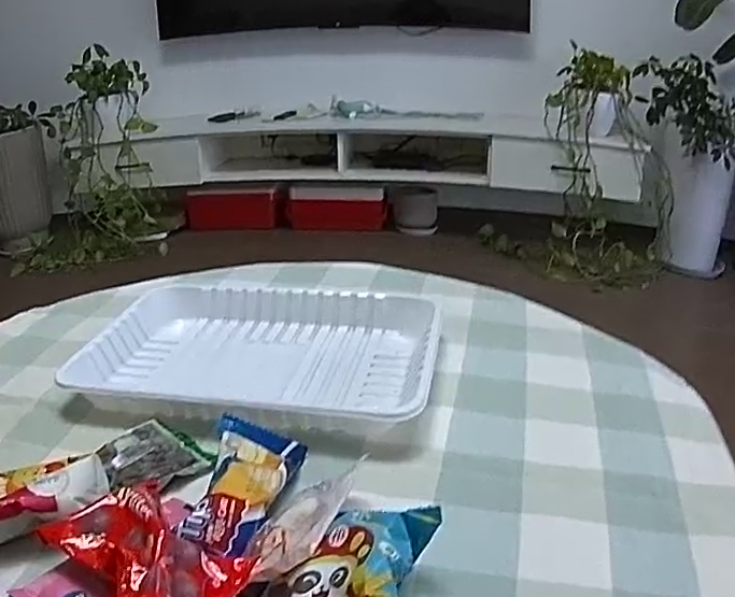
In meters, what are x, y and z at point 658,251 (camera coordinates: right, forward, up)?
(1.119, 2.392, 0.228)

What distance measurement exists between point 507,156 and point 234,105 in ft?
3.550

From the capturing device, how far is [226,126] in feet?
7.810

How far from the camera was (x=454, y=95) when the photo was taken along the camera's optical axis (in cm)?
251.3

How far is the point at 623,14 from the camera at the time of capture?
7.549 feet

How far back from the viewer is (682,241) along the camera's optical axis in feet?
7.589

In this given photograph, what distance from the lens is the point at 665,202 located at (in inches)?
91.48

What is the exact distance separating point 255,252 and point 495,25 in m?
1.242

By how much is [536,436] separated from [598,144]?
208.8 centimetres

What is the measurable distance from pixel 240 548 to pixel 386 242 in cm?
215.3

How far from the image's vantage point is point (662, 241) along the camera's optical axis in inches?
93.40

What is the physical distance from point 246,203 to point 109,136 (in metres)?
0.620

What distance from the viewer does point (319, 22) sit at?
7.776 ft

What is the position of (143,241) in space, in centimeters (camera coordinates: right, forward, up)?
(-84.7, 244.0, 24.3)

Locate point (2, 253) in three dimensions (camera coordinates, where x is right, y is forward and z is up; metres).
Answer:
(-1.545, 2.539, 0.264)

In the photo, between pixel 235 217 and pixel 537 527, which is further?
pixel 235 217

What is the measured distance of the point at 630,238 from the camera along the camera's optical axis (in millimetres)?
2484

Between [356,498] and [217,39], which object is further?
[217,39]

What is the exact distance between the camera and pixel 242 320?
2.131 feet

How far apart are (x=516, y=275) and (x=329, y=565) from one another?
1.999 meters

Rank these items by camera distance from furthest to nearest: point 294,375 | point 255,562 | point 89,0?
point 89,0 > point 294,375 > point 255,562

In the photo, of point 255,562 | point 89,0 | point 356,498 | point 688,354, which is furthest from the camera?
point 89,0
